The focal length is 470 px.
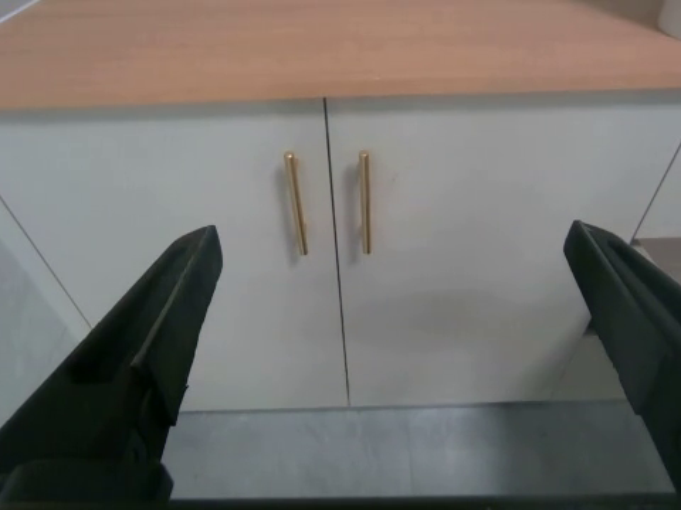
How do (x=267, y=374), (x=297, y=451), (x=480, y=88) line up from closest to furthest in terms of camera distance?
(x=480, y=88), (x=267, y=374), (x=297, y=451)

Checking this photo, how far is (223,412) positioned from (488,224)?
77.6cm

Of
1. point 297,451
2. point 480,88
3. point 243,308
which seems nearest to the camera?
point 480,88

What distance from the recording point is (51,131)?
49.3 centimetres

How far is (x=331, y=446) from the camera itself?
1009mm

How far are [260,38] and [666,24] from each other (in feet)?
1.56

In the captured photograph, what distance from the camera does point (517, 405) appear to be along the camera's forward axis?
3.442 ft

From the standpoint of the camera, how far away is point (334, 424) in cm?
104.4

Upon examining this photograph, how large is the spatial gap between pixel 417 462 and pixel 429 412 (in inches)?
4.62

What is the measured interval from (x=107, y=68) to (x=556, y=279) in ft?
2.12

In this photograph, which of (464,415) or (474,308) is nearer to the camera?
(474,308)

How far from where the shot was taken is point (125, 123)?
0.49 meters

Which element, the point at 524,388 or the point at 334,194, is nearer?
the point at 334,194

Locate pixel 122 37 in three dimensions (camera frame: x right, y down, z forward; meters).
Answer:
(-0.264, -0.265, 0.574)

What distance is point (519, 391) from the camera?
918 mm

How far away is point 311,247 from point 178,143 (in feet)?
0.69

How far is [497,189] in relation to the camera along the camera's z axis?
0.56 metres

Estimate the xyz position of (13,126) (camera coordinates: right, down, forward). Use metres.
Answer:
(-0.336, -0.132, 0.489)

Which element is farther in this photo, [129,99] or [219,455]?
[219,455]

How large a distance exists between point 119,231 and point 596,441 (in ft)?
3.36

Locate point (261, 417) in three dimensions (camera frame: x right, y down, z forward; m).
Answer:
(-0.180, 0.372, 1.063)

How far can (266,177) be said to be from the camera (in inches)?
21.26

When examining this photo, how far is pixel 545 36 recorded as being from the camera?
547mm
